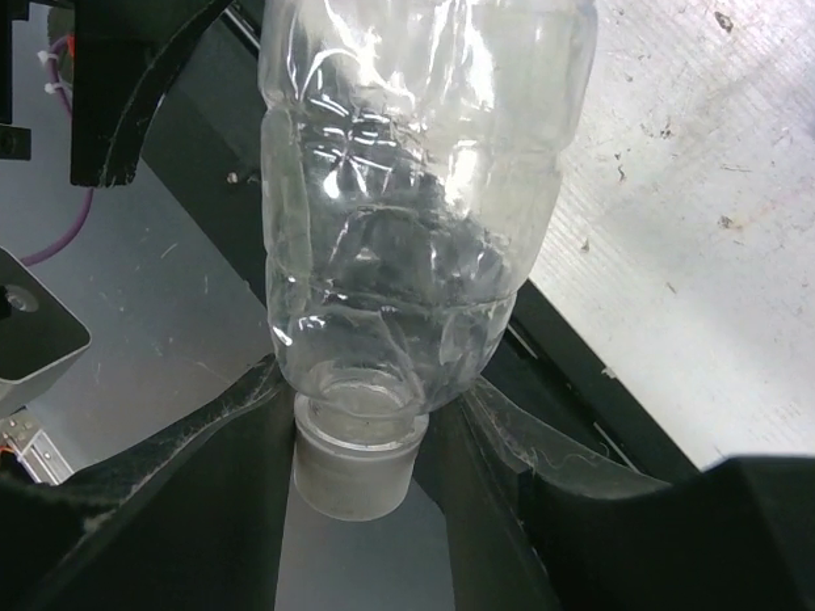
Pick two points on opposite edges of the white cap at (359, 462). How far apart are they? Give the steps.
Physical span: about 2.4 cm
Edges: (296, 453), (411, 471)
Apparent span = sqrt((411 - 296)^2 + (471 - 453)^2) = 116 px
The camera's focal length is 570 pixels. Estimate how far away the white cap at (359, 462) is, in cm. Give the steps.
Depth = focal length * physical span / apparent span = 570 * 2.4 / 116 = 11.8 cm
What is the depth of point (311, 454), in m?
0.12
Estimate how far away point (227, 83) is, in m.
0.41
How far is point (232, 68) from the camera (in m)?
0.40
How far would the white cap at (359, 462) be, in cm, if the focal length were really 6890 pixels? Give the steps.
Depth = focal length * physical span / apparent span = 6890 * 2.4 / 116 = 142.6 cm
